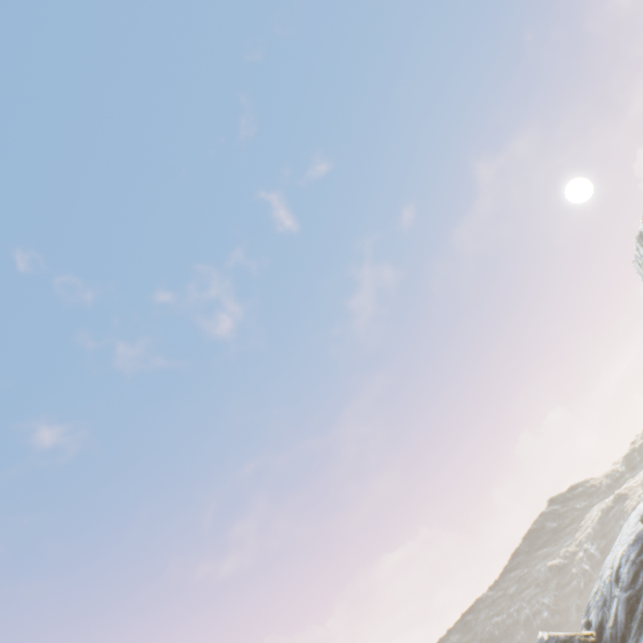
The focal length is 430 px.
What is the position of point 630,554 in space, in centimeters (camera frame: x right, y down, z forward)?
(2031, 1488, 2800)

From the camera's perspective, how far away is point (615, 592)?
1101 inches

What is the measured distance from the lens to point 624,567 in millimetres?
27988

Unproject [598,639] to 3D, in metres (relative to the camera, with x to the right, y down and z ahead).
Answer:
(18.17, 20.34, 28.42)

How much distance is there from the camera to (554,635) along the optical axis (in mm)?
28697

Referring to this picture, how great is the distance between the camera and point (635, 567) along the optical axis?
87.7 ft

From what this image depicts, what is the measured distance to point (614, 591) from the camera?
2819cm

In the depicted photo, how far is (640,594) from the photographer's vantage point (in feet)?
84.3

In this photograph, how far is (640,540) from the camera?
27.5 m

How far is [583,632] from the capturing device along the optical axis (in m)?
28.9

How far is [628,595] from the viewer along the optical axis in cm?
2609

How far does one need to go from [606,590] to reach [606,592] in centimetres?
16

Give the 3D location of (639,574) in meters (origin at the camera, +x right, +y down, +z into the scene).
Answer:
(19.68, 15.22, 26.39)
